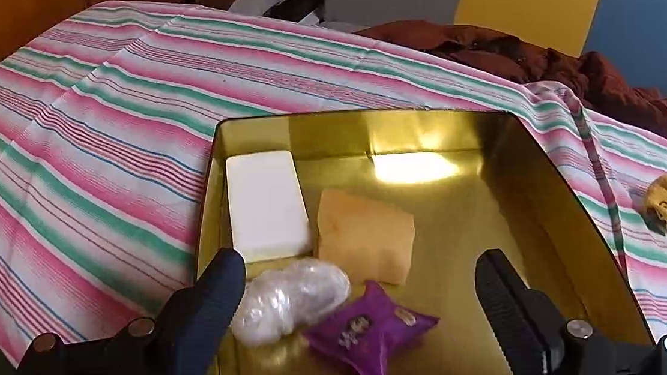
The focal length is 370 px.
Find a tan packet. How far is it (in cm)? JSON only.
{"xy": [365, 236], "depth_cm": 23.8}
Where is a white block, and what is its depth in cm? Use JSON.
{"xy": [266, 206], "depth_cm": 26.6}
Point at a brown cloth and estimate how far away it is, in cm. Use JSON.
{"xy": [548, 62], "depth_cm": 84.3}
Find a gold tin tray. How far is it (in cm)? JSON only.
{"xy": [578, 212], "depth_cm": 25.4}
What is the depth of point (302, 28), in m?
0.54
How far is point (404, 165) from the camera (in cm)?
34.2
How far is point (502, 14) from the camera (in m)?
0.90
